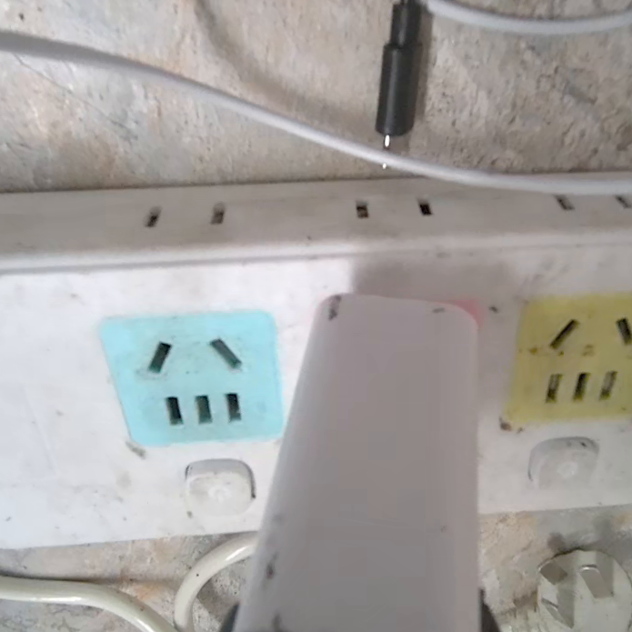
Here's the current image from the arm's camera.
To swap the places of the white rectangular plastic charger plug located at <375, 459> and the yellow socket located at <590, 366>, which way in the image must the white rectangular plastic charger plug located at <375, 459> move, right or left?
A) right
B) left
A)
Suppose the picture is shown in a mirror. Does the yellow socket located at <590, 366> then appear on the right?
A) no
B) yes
A)
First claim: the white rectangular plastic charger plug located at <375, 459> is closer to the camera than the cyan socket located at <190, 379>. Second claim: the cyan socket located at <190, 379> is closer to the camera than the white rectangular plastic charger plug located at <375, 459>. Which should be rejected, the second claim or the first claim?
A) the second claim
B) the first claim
A)
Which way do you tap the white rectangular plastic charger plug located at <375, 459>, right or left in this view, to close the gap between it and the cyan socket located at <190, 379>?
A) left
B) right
A)
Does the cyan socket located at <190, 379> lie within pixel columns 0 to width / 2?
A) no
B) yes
B)
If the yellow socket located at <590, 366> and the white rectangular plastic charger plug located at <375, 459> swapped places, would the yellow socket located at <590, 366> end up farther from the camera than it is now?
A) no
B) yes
A)
